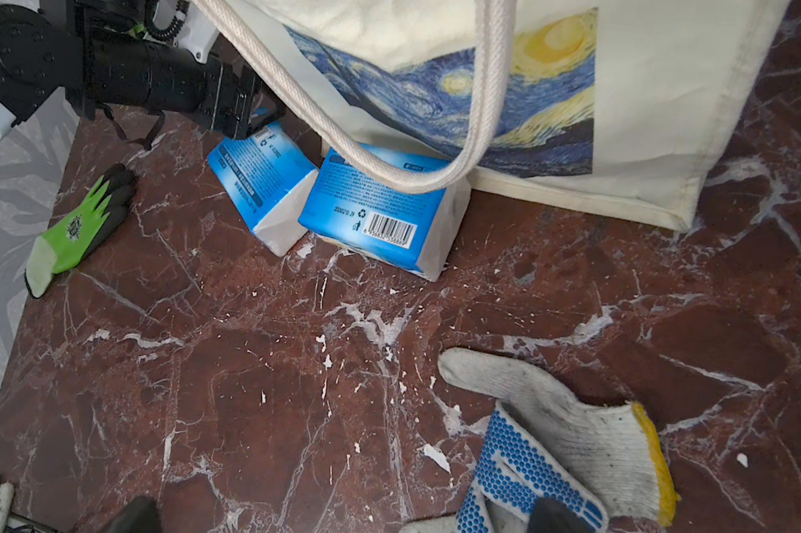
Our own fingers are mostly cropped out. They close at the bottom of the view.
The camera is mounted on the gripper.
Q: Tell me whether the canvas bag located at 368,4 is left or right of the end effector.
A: The canvas bag located at 368,4? right.
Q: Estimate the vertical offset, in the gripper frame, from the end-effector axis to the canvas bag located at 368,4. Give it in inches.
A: You'd move 4.1 inches up.
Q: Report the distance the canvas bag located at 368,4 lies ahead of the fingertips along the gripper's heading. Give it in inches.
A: Something like 6.6 inches.
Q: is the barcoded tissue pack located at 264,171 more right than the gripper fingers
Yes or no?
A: No
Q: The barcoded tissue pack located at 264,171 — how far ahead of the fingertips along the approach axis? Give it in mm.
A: Something like 380 millimeters.
